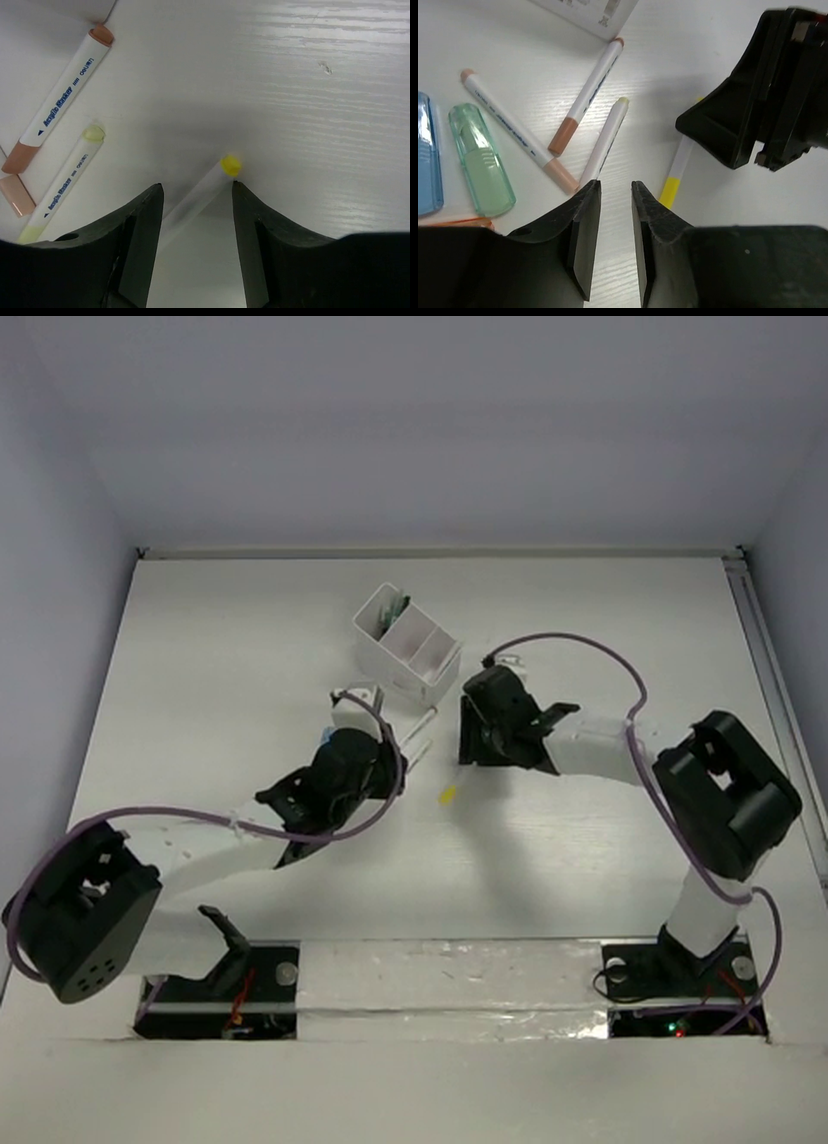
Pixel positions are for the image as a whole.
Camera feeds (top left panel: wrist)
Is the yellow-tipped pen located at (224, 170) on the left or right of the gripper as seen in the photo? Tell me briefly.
In this image, the yellow-tipped pen located at (224, 170) sits on the gripper's right.
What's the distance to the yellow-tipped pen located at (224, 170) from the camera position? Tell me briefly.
The yellow-tipped pen located at (224, 170) is at a depth of 150 millimeters.
